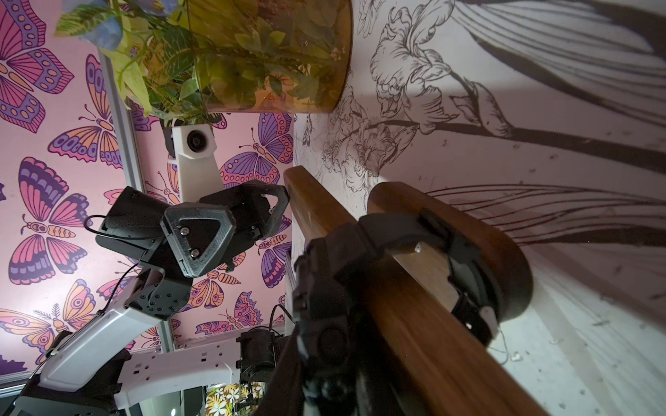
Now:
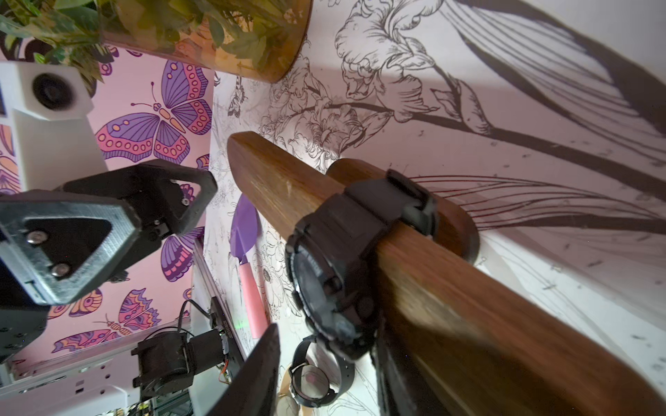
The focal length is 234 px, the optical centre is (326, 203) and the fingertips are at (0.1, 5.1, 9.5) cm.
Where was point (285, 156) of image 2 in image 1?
[315, 187]
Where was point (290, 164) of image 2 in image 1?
[315, 195]
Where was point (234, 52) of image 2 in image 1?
[297, 94]
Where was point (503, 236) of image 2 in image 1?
[536, 255]
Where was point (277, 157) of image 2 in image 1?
[308, 188]
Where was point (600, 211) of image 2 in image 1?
[658, 222]
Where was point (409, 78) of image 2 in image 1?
[430, 89]
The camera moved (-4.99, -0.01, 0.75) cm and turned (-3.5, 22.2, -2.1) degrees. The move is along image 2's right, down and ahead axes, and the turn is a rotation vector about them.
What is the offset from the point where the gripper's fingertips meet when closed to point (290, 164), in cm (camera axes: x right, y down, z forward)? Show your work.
In image 1: (315, 195)
Lens distortion: small
With the camera's turn undone = (315, 195) rotated by (3.5, -22.2, 2.1) degrees = (218, 177)
Shift in x = 218 − 290 = -72 px
Pixels from centre = 218 − 326 = -108 px
Depth = (focal length × move right − pixels from centre × move ahead) ÷ shift = (234 × (-4.99) − (-108) × 0.75) ÷ (-72) = (-1167.66 − (-81)) ÷ (-72) = -1086.66 ÷ (-72) = 15.1 cm
Right of the camera = (x − centre x) × depth ÷ focal length = (290 − 326) × 15.1 ÷ 234 = -2.3 cm
Down from the camera = (y − centre y) × depth ÷ focal length = (164 − 203) × 15.1 ÷ 234 = -2.5 cm
From the fingertips = (right, down, depth) − fingertips = (-2.3, -2.5, 15.1) − (0.1, 5.1, 9.5) = (-2.4, -7.6, 5.6) cm
Between the fingers? no
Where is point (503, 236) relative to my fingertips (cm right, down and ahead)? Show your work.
In image 1: (536, 255)
Lens distortion: small
With the camera's turn undone = (536, 255) rotated by (3.5, -22.2, 2.1) degrees = (407, 235)
Shift in x = 407 − 503 = -96 px
Pixels from centre = 407 − 326 = 81 px
Depth = (focal length × move right − pixels from centre × move ahead) ÷ shift = (234 × (-4.99) − 81 × 0.75) ÷ (-96) = (-1167.66 − 60.75) ÷ (-96) = -1228.41 ÷ (-96) = 12.8 cm
Right of the camera = (x − centre x) × depth ÷ focal length = (503 − 326) × 12.8 ÷ 234 = 9.7 cm
Down from the camera = (y − centre y) × depth ÷ focal length = (236 − 203) × 12.8 ÷ 234 = 1.8 cm
From the fingertips = (right, down, depth) − fingertips = (9.7, 1.8, 12.8) − (0.1, 5.1, 9.5) = (9.6, -3.3, 3.3) cm
Between the fingers? no
